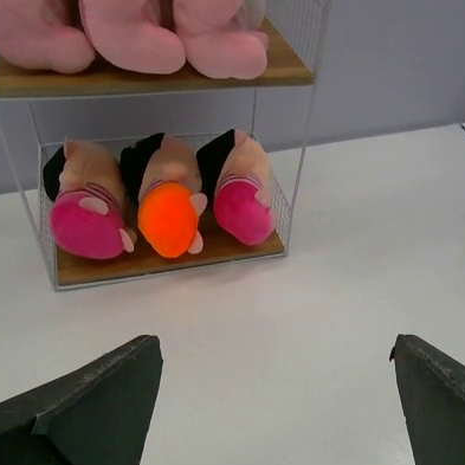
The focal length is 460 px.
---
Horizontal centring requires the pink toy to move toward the right.
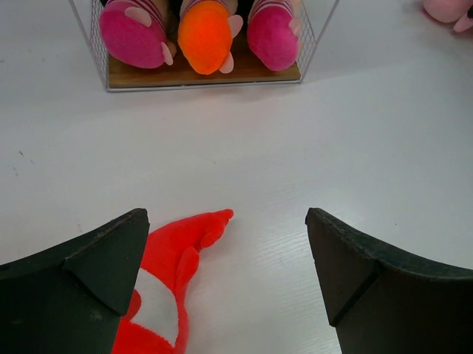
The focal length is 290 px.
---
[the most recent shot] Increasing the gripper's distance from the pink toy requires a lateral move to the right.
